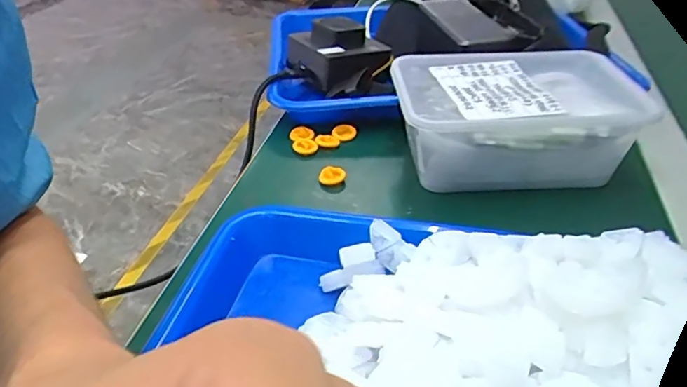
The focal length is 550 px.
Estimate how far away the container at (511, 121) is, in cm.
41.4
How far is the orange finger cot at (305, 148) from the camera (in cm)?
44.5
